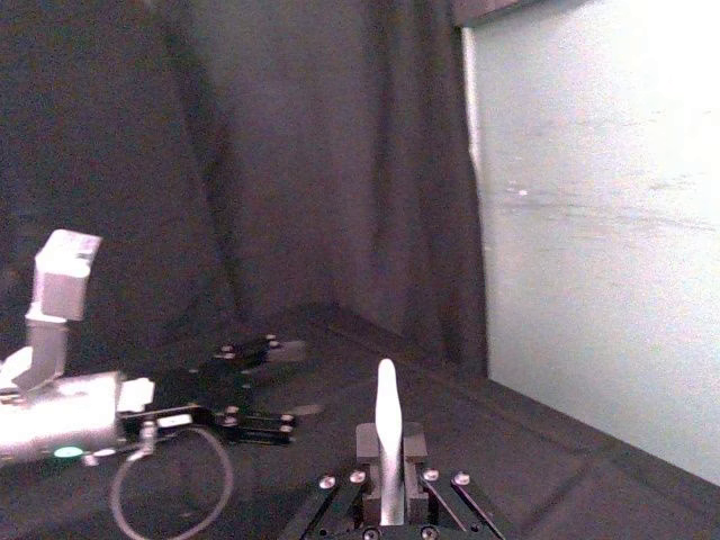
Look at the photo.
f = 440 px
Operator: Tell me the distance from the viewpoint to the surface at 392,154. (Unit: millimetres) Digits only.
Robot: 799
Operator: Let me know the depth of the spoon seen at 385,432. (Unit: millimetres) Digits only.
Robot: 143
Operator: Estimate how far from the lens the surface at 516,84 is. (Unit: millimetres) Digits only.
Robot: 724
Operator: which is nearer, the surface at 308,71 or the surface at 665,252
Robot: surface at 665,252
